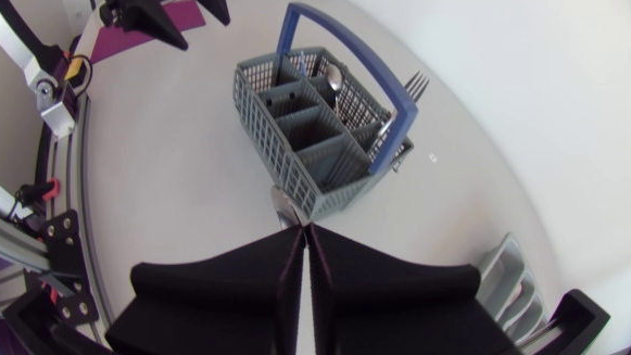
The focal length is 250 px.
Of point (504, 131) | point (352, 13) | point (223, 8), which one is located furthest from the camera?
point (352, 13)

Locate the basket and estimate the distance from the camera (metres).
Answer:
(319, 124), 0.323 metres

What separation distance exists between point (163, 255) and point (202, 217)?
0.079 meters

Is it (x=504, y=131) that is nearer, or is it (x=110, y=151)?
(x=110, y=151)

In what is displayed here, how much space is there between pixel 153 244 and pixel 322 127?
282 millimetres

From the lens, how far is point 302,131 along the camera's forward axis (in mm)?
323

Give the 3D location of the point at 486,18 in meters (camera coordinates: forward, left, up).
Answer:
(0.422, -0.446, 0.399)

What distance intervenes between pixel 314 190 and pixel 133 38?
658 millimetres

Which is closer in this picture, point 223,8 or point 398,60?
point 223,8

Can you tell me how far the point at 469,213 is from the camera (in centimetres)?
42.0

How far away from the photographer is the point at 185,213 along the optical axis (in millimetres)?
308

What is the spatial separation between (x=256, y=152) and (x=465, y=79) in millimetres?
599

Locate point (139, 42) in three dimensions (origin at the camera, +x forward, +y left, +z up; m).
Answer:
(0.448, 0.457, 0.344)

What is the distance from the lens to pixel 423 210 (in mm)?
398

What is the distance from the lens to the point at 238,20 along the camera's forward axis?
1.846ft

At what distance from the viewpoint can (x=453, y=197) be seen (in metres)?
0.428

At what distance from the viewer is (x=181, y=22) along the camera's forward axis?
0.515 meters

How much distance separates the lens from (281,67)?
0.346m
